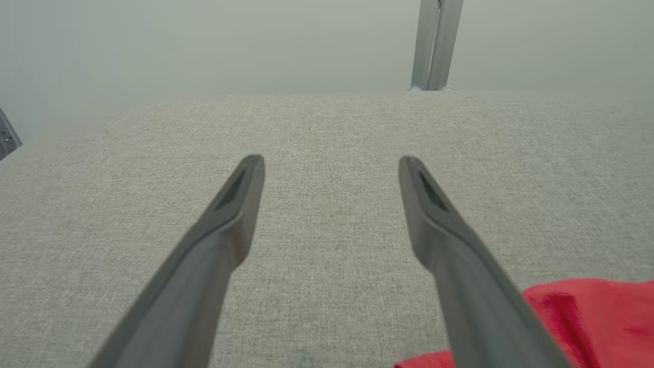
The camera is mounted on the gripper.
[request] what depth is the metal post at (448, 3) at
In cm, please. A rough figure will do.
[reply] About 58cm.
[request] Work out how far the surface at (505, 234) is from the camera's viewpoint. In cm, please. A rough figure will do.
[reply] About 21cm.
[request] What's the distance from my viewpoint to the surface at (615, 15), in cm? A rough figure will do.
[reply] About 59cm.
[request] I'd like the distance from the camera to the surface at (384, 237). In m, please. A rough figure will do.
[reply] About 0.22m.
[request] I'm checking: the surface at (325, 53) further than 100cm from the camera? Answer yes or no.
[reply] No.
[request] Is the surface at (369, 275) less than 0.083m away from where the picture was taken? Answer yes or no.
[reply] No.
